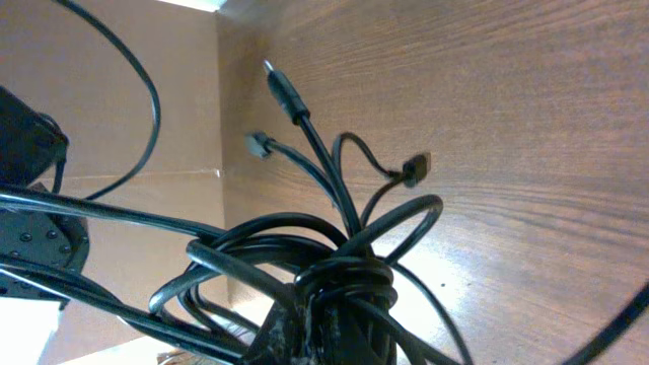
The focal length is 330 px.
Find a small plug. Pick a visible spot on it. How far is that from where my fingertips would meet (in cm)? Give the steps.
Where the fingertips would meet: at (320, 302), depth ≈ 9.5 cm
Small plug: at (418, 165), depth ≈ 36.6 cm
Forward = object depth - fingertip depth = 36.6 - 9.5 = 27.1 cm
Right of the fingertips ≈ 10.8 cm
Down from the fingertips ≈ -5.2 cm
Distance = sqrt(forward^2 + right^2 + down^2) = sqrt(27.1^2 + 10.8^2 + (-5.2)^2) = 29.6 cm
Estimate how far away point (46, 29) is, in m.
0.671
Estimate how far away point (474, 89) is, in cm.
30.8
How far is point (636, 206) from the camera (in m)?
0.225
